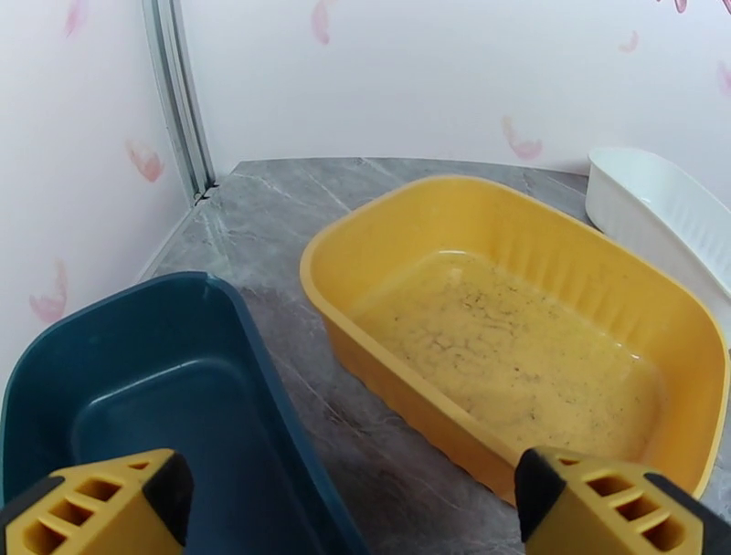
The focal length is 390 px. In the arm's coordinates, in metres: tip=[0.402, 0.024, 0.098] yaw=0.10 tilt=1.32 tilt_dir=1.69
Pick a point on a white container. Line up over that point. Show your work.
White container: pixel (661, 220)
Spot straight below the gripper: (370, 535)
Offset right in the image ≈ 0.231 m
Offset up in the image ≈ 0.160 m
Image right, in the arm's axes = (cos(yaw), sin(yaw)) = (cos(0.10), sin(0.10)) = (0.995, 0.100)
Image up, in the arm's axes = (-sin(yaw), cos(yaw)) = (-0.100, 0.995)
Move = offset right × image right + offset up × image up = 0.231 × (0.995, 0.100) + 0.160 × (-0.100, 0.995) = (0.214, 0.182) m
Target = tip + move = (0.402, 0.024) + (0.214, 0.182) = (0.616, 0.206) m
Distance to move = √(0.214² + 0.182²) = 0.281 m
Lined up before moving (within 0.02 m)? 0.281 ≥ 0.02, so no
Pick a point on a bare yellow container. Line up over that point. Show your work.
Bare yellow container: pixel (498, 322)
Spot straight below the gripper: (370, 535)
Offset right in the image ≈ 0.087 m
Offset up in the image ≈ 0.127 m
Image right, in the arm's axes = (cos(yaw), sin(yaw)) = (cos(0.10), sin(0.10)) = (0.995, 0.100)
Image up, in the arm's axes = (-sin(yaw), cos(yaw)) = (-0.100, 0.995)
Move = offset right × image right + offset up × image up = 0.087 × (0.995, 0.100) + 0.127 × (-0.100, 0.995) = (0.074, 0.135) m
Target = tip + move = (0.402, 0.024) + (0.074, 0.135) = (0.476, 0.159) m
Distance to move = √(0.074² + 0.135²) = 0.154 m
Lined up before moving (within 0.02 m)? 0.154 ≥ 0.02, so no
